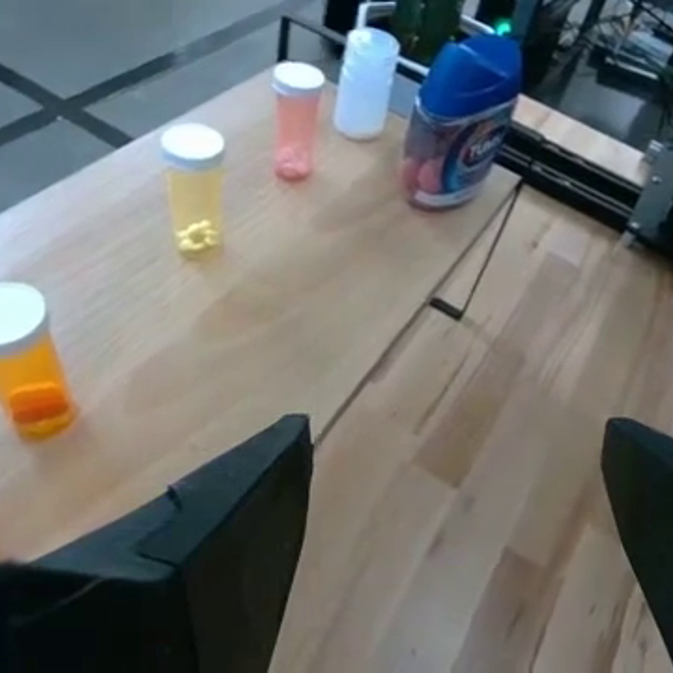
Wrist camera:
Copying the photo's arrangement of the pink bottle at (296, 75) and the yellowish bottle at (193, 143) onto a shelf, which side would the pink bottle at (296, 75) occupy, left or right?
right
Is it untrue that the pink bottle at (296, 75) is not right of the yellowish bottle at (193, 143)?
yes
